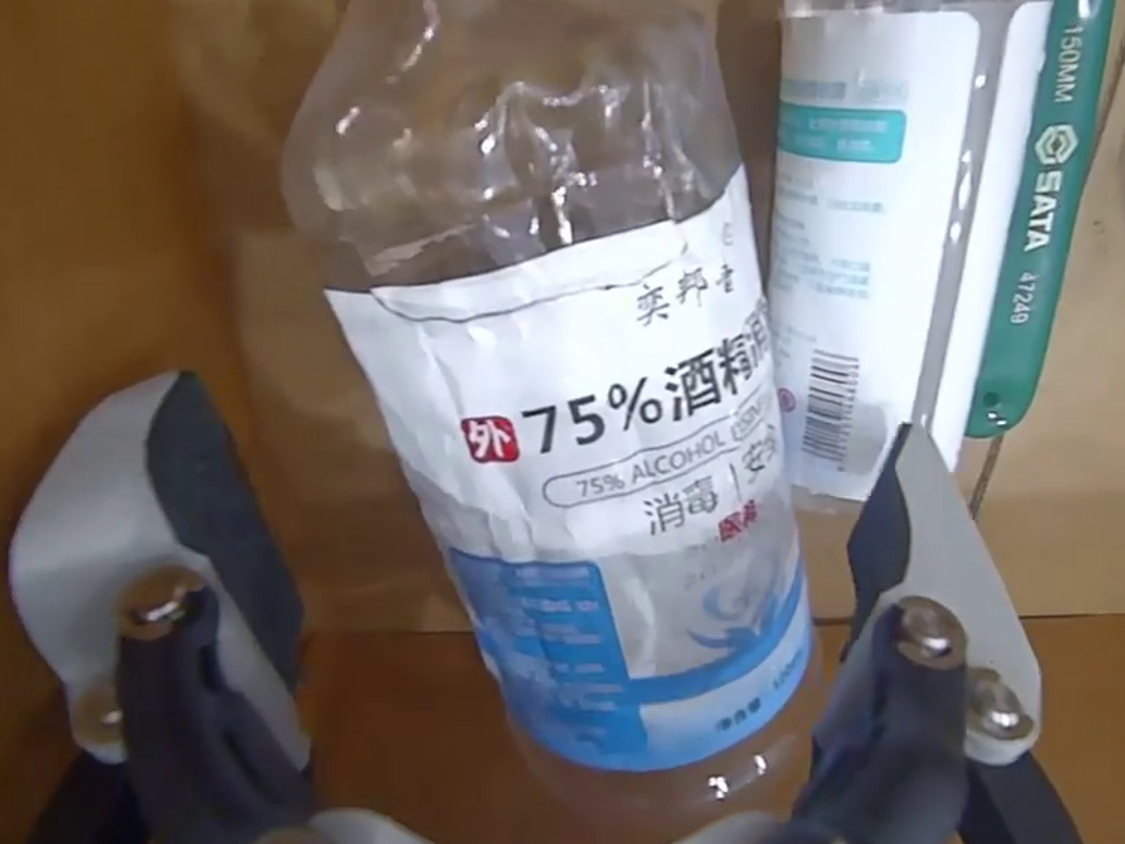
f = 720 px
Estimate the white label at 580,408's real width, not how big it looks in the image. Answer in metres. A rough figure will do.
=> Approx. 0.06 m.
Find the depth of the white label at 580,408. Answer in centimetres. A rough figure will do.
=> Approx. 10 cm.
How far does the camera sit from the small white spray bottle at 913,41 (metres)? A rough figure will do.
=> Approx. 0.10 m.
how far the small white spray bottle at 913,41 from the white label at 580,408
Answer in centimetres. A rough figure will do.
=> Approx. 7 cm.
